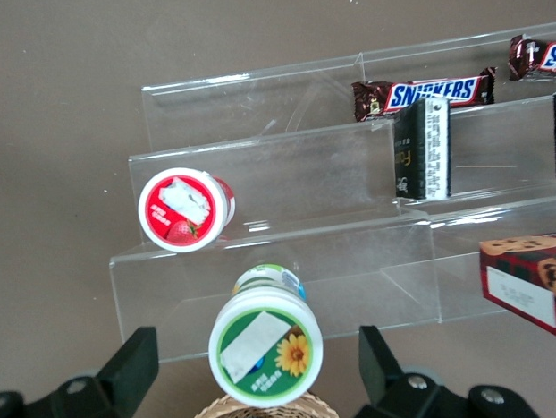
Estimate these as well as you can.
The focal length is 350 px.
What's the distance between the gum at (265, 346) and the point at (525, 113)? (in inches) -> 15.9 inches
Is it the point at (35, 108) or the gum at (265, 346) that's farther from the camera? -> The point at (35, 108)
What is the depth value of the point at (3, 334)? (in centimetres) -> 39.7 centimetres
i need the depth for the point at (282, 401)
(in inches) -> 6.4 inches
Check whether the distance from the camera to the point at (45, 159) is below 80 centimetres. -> Yes
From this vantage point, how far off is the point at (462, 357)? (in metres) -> 0.402 metres
